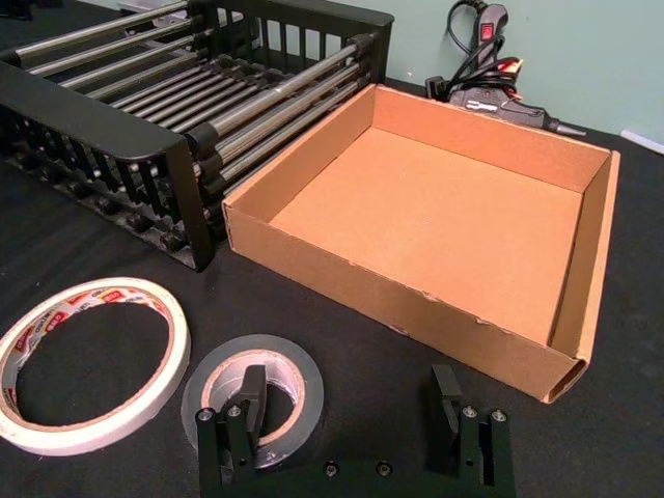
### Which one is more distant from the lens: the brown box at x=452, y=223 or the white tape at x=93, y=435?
It's the brown box.

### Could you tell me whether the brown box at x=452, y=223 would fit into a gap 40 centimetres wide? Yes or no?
yes

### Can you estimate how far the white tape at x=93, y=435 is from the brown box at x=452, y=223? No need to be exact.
24 centimetres

